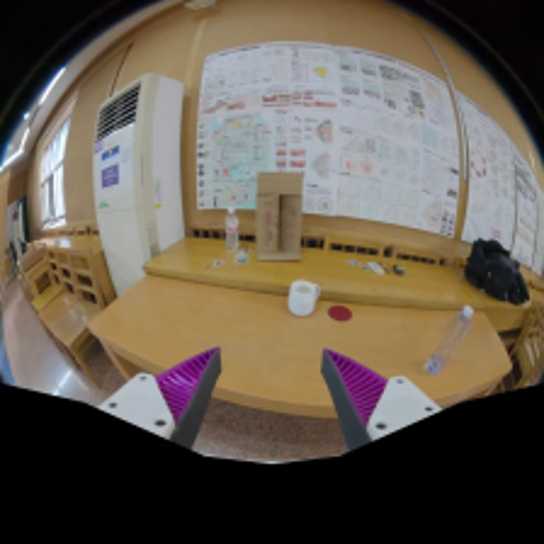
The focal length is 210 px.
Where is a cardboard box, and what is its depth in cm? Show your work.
Pixel: (278, 217)
Opposite edges: (256, 215), (299, 216)
Size in the image = √((299 - 256)² + (216 - 215)²) = 43 px
Physical size ≈ 21.5 cm
Distance from the camera = focal length · physical size / size in the image = 210 · 21.5 / 43 = 105.0 cm
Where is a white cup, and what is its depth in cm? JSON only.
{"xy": [302, 295], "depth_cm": 66.9}
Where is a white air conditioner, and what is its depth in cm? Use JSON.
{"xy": [139, 132], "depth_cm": 70.2}
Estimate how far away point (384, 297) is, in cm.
74.9
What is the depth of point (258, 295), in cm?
82.6
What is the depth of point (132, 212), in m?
0.89
